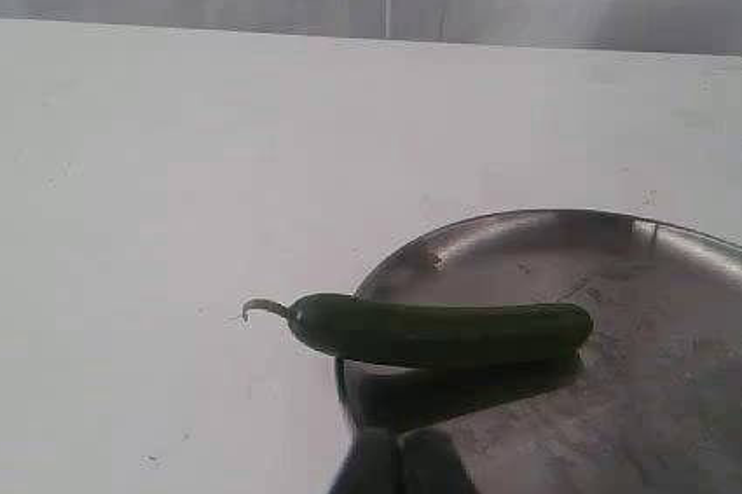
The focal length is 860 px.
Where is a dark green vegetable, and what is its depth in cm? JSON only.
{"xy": [334, 323], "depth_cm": 34.6}
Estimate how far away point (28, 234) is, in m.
0.44
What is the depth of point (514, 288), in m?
0.43
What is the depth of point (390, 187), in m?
0.51
